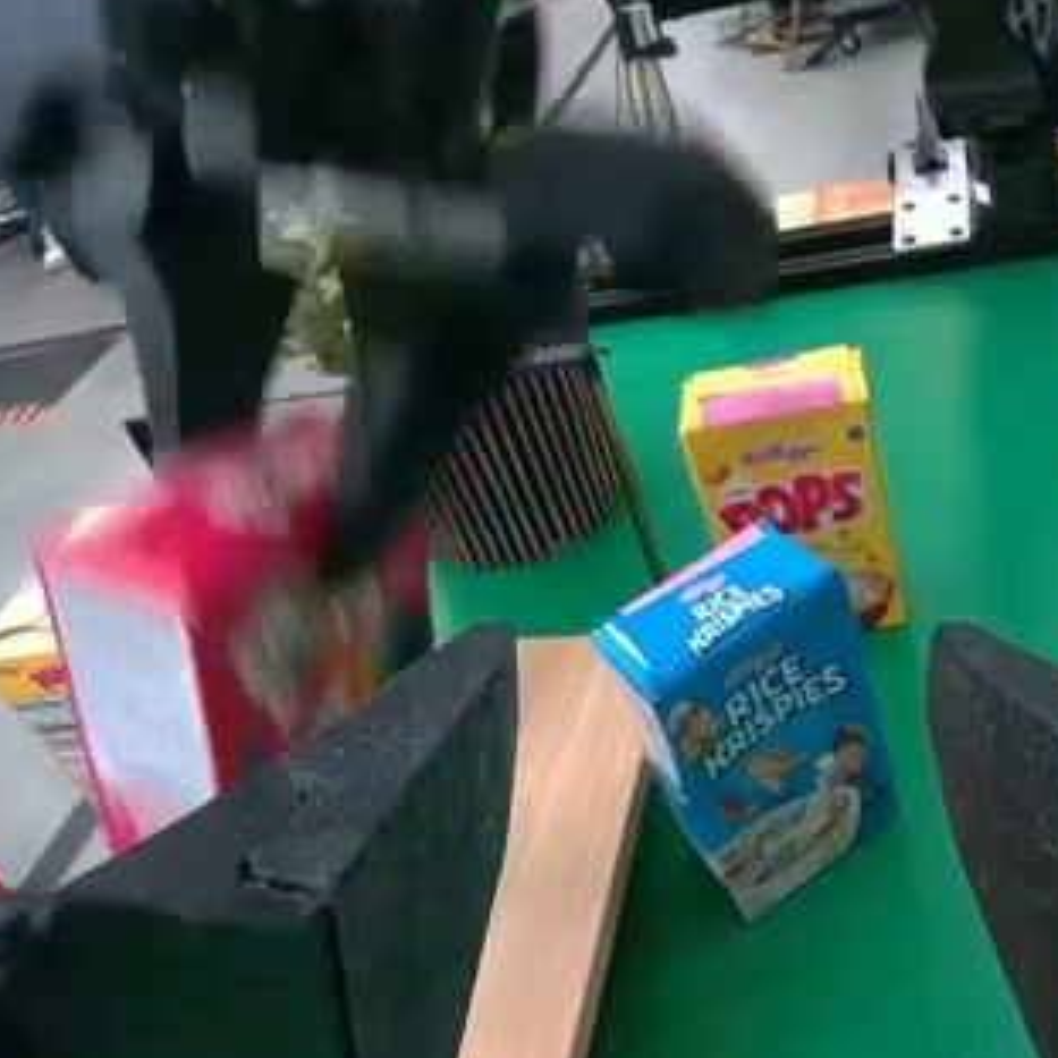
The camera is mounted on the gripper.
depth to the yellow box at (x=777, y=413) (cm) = 42.2
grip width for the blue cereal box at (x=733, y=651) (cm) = 7.6
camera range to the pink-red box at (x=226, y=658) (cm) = 20.1
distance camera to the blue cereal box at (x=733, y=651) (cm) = 33.1
